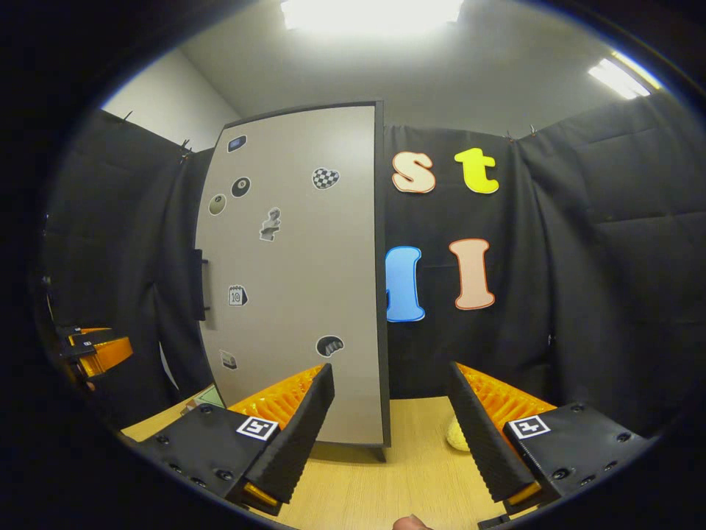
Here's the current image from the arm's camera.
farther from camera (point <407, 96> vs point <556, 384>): point <407, 96>
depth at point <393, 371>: 79.4 centimetres
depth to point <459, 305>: 78.1 centimetres
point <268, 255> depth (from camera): 38.9 centimetres
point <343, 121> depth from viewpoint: 39.3 centimetres
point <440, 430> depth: 44.7 centimetres
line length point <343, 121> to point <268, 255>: 32.7 centimetres
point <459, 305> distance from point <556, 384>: 55.3 centimetres
